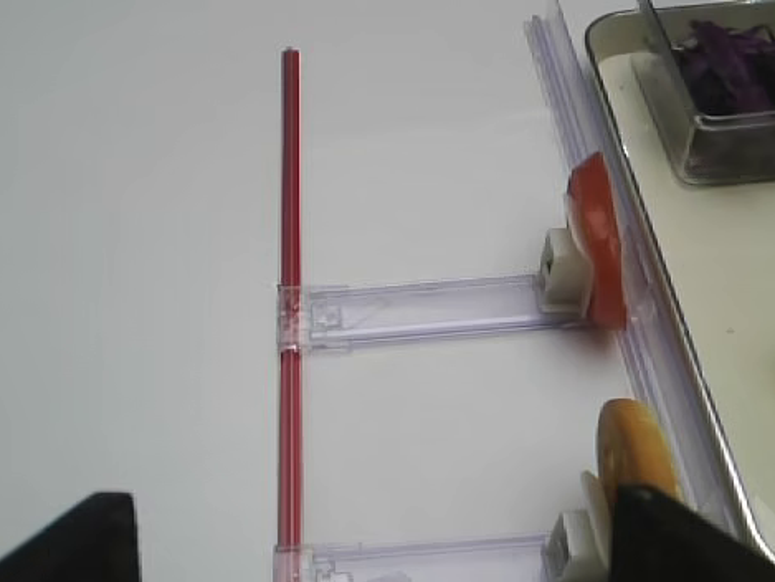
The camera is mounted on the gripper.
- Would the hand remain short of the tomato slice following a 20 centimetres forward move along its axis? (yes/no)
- yes
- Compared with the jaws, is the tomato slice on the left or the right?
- right
